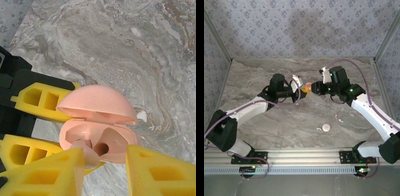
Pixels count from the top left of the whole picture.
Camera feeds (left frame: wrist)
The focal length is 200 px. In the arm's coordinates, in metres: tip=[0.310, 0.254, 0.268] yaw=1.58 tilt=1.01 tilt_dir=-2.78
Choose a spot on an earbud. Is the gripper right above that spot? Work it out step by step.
Earbud: pixel (86, 153)
Going straight down, the gripper lands at: (122, 158)
Error right in the picture ≈ -0.010 m
Error up in the picture ≈ 0.001 m
Picture right, in the arm's axes = (cos(yaw), sin(yaw)) = (cos(1.58), sin(1.58)) = (-0.009, 1.000)
Picture up, in the arm's axes = (-sin(yaw), cos(yaw)) = (-1.000, -0.009)
Move = error right * picture right + error up * picture up = -0.010 * (-0.009, 1.000) + 0.001 * (-1.000, -0.009) = (-0.001, -0.010) m
Target = tip + move = (0.310, 0.254) + (-0.001, -0.010) = (0.309, 0.244) m
Length of the move = sqrt((-0.001)^2 + (-0.010)^2) = 0.010 m
Lined up (within 0.02 m)? 0.010 < 0.02, so yes
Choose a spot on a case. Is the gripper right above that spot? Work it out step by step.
Case: pixel (97, 106)
Going straight down, the gripper lands at: (122, 158)
Error right in the picture ≈ -0.006 m
Error up in the picture ≈ 0.026 m
Picture right, in the arm's axes = (cos(yaw), sin(yaw)) = (cos(1.58), sin(1.58)) = (-0.009, 1.000)
Picture up, in the arm's axes = (-sin(yaw), cos(yaw)) = (-1.000, -0.009)
Move = error right * picture right + error up * picture up = -0.006 * (-0.009, 1.000) + 0.026 * (-1.000, -0.009) = (-0.026, -0.006) m
Target = tip + move = (0.310, 0.254) + (-0.026, -0.006) = (0.284, 0.248) m
Length of the move = sqrt((-0.026)^2 + (-0.006)^2) = 0.027 m
Lined up (within 0.02 m)? 0.027 >= 0.02, so no
